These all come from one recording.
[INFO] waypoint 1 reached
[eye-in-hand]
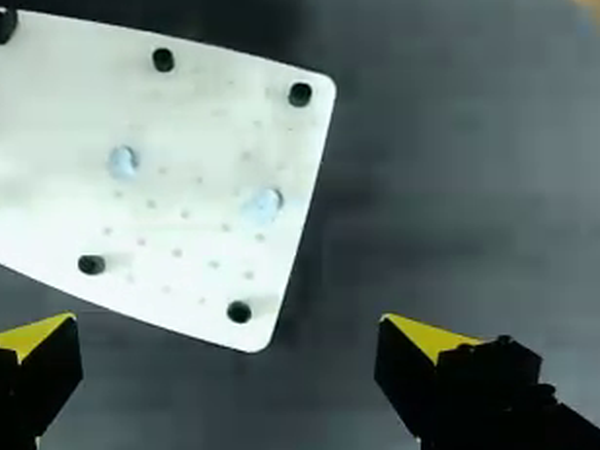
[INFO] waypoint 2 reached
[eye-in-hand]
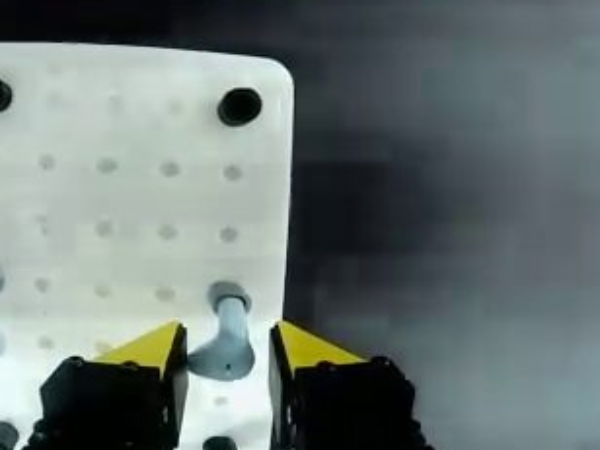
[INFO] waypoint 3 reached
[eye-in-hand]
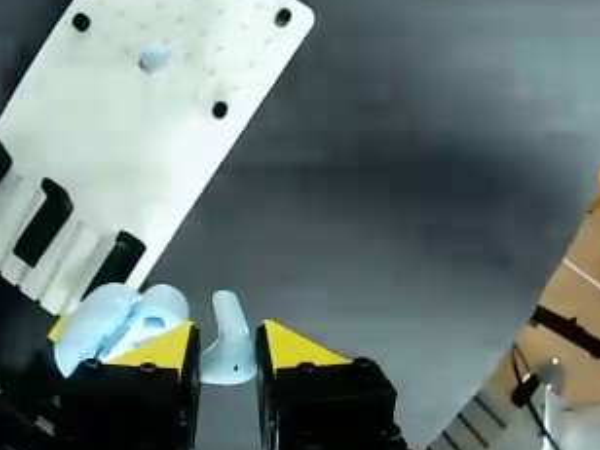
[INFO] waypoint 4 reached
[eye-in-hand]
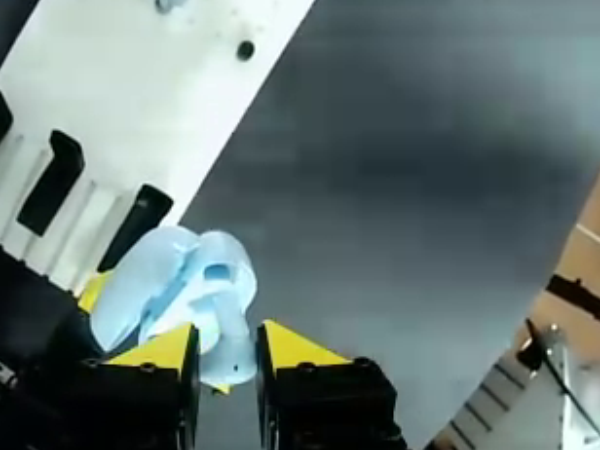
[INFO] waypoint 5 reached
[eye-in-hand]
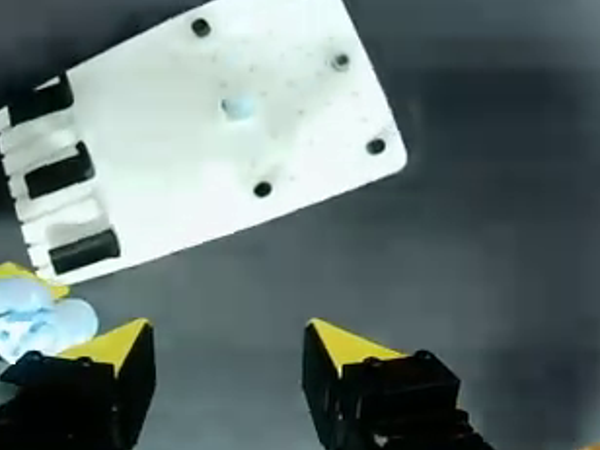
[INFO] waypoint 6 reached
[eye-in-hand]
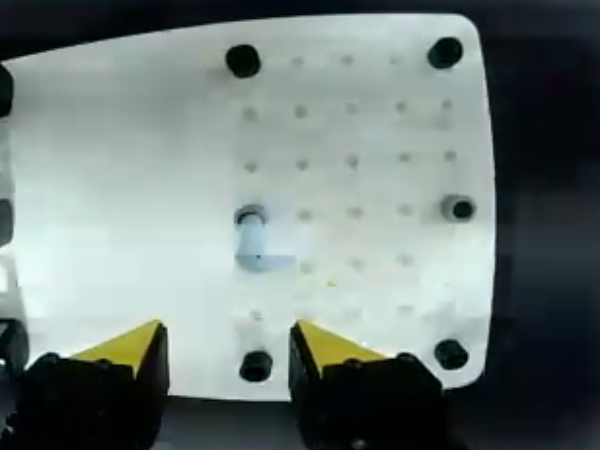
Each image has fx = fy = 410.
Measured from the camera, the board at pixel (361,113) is 154 millimetres away.
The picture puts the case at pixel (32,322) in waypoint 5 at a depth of 148 millimetres.
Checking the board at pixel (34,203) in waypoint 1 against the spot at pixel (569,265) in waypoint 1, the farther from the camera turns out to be the spot at pixel (569,265) in waypoint 1.
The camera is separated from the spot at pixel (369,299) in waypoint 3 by 325 millimetres.
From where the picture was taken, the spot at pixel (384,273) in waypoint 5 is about 287 millimetres away.
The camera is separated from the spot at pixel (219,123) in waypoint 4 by 249 millimetres.
